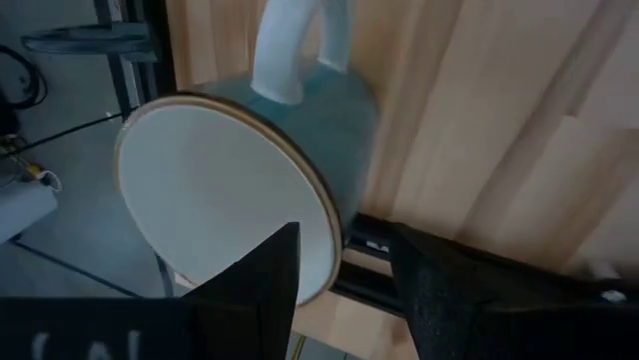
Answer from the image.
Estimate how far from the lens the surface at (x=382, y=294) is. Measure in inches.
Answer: 9.7
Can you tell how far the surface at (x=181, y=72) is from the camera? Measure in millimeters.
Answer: 217
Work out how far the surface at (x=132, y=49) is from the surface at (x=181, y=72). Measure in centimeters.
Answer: 3.0
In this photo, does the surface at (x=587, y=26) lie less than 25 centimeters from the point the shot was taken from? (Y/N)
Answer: Y
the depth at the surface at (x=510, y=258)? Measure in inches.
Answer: 8.3
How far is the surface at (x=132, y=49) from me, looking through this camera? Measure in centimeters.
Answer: 19.9
